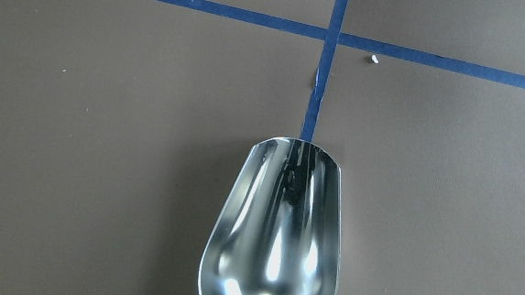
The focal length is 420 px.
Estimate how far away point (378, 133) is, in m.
0.341
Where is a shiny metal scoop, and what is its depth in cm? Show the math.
Pixel: (271, 255)
Endpoints: (216, 222), (339, 222)
Size in pixels = 339 - 216 = 123 px
Real size ≈ 9.2 cm
Depth = focal length * real size / size in pixels = 420 * 9.2 / 123 = 31.4 cm
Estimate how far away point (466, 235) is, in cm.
32.9
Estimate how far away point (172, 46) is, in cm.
35.9
